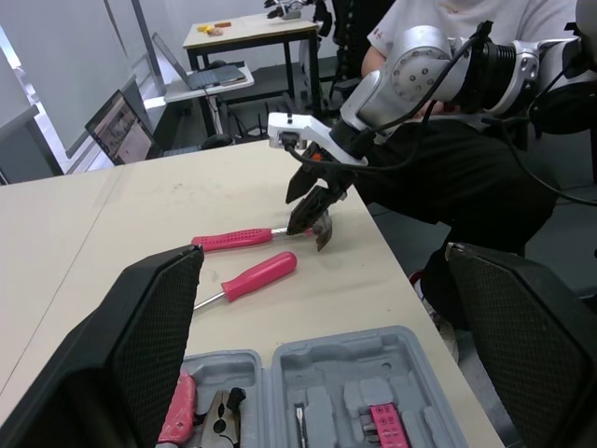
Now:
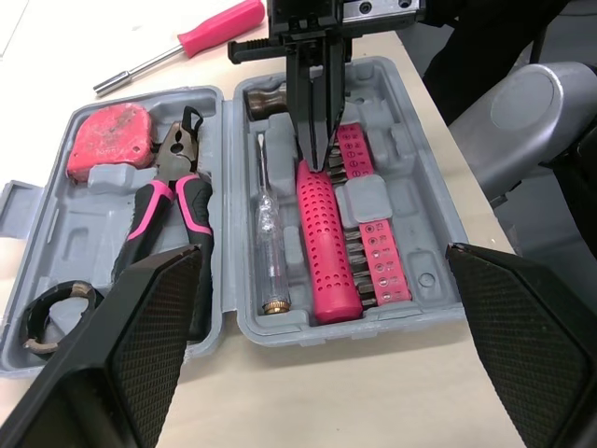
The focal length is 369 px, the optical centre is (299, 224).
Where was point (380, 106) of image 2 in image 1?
[408, 379]
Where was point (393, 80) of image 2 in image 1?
[418, 354]
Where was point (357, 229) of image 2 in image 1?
out of view
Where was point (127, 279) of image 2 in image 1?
on the gripper
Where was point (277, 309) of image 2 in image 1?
out of view
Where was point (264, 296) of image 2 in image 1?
out of view
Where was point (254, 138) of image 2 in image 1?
[293, 414]
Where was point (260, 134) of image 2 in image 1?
[299, 408]
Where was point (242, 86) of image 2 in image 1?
[279, 352]
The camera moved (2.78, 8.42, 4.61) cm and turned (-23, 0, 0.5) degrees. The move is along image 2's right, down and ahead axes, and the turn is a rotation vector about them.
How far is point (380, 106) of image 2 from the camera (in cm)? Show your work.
In image 1: (408, 379)
Lens distortion: small
Without the rotation = (408, 379) rotated by (23, 0, -0.5) degrees = (400, 222)
Parallax in y = 222 - 106 = 116 px
Pixels from centre = 222 - 224 = -2 px
Depth = (focal length * move down - pixels from centre * move ahead) / parallax = (369 * 8.42 - (-2) * 4.61) / 116 = (3106.98 - (-9.22)) / 116 = 3116.2 / 116 = 26.9 cm
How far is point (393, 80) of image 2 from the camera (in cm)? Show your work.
In image 1: (418, 354)
Lens distortion: small
Without the rotation = (418, 354) rotated by (23, 0, -0.5) degrees = (412, 200)
Parallax in y = 200 - 80 = 120 px
Pixels from centre = 200 - 224 = -24 px
Depth = (focal length * move down - pixels from centre * move ahead) / parallax = (369 * 8.42 - (-24) * 4.61) / 120 = (3106.98 - (-110.64)) / 120 = 3217.62 / 120 = 26.8 cm
